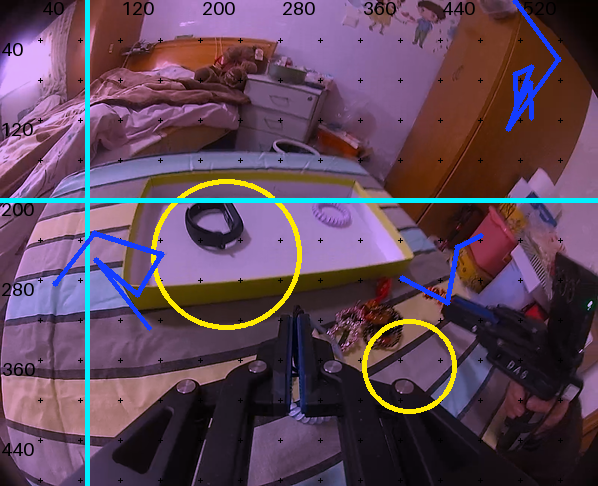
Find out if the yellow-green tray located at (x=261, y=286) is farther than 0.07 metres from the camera yes
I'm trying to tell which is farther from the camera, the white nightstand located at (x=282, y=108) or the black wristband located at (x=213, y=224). the white nightstand
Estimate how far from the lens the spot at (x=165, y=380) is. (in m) roughly 0.126 metres
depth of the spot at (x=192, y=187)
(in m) roughly 0.242 metres
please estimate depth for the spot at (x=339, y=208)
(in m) roughly 0.309 metres
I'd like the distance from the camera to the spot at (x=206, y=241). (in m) roughly 0.201 metres
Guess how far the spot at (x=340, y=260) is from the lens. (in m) roughly 0.248 metres
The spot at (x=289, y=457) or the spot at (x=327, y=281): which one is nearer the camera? the spot at (x=289, y=457)
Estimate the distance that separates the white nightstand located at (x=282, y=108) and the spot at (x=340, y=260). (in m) roughly 1.091 metres
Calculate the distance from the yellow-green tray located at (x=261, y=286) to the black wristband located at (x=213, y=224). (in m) roughly 0.102 metres
